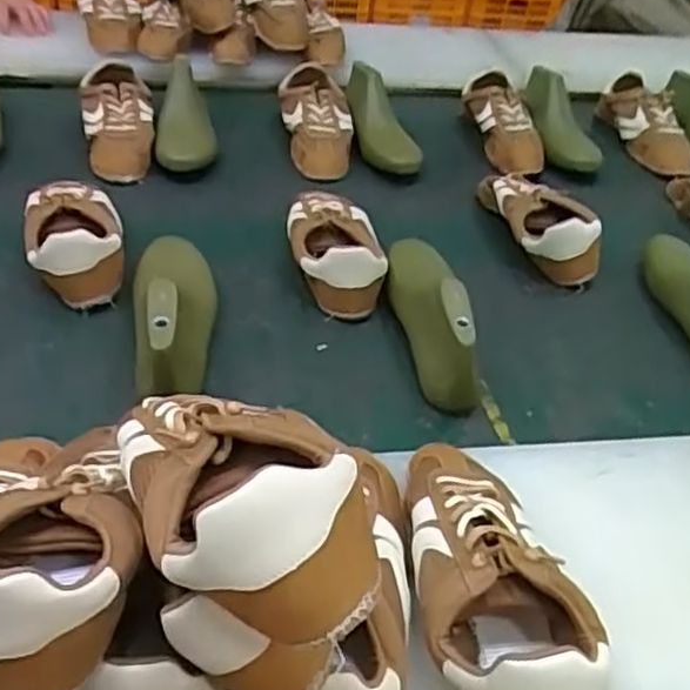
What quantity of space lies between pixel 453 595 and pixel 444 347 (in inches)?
11.64

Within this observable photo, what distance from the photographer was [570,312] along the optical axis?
92.4 cm

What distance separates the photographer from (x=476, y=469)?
1.932ft

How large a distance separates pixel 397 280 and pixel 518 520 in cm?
36.1

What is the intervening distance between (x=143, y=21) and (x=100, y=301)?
1.957 feet

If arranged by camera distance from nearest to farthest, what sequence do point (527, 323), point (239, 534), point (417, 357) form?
point (239, 534), point (417, 357), point (527, 323)

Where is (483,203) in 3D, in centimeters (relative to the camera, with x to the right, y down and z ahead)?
(19.0, -19.3, 108.0)

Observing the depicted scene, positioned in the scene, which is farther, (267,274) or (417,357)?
(267,274)

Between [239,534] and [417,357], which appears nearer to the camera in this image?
[239,534]

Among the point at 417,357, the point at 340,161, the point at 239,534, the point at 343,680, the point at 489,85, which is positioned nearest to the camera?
the point at 239,534

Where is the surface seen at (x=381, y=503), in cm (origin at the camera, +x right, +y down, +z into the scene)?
(2.6, 11.5, 56.5)

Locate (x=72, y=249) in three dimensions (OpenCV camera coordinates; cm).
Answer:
(-27.4, -9.6, 78.2)

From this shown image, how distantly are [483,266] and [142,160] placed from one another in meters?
0.46

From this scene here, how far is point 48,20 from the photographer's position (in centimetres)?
124.8

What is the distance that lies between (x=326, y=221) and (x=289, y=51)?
1.665ft

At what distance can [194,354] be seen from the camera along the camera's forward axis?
0.74 m

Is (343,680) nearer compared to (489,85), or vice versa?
(343,680)

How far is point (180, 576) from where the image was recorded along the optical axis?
0.34 meters

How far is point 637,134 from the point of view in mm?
1281

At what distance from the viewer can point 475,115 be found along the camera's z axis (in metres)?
1.25

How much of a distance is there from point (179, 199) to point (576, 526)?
671mm

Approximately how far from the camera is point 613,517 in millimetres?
628

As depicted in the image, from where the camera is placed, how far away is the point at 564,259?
3.071 feet
